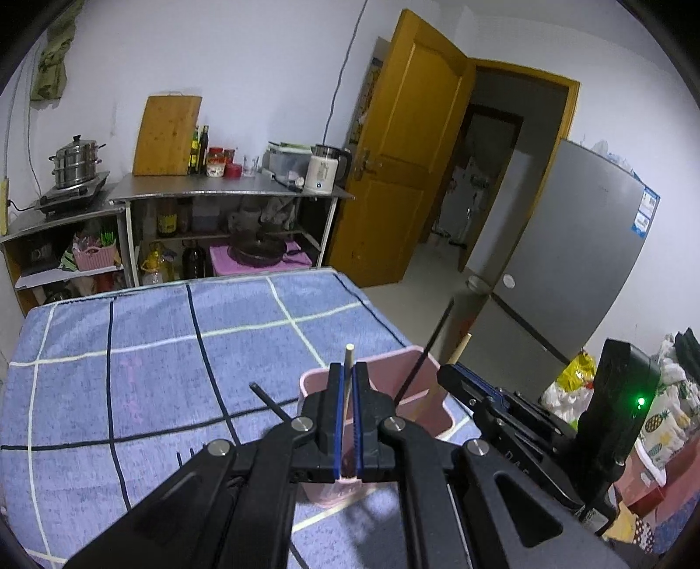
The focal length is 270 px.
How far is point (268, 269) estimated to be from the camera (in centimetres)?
129.0

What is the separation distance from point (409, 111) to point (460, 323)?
1581mm

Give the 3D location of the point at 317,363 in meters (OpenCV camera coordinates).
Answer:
(-0.044, 0.098, 0.412)

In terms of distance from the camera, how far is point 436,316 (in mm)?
2018

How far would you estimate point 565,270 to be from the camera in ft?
2.53

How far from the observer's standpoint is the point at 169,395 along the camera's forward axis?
0.28m

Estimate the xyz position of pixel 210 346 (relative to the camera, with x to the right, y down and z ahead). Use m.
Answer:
(-0.207, 0.070, 0.371)

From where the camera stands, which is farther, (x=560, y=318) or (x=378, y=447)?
(x=560, y=318)

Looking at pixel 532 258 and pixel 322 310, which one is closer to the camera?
pixel 322 310

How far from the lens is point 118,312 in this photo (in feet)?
1.15

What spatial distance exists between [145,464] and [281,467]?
0.955 ft

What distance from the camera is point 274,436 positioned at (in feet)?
0.23

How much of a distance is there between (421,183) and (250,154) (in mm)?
1134

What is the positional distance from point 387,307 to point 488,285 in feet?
4.92

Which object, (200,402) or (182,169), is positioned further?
(182,169)

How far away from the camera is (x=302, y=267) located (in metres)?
1.42

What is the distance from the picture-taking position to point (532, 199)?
2091mm
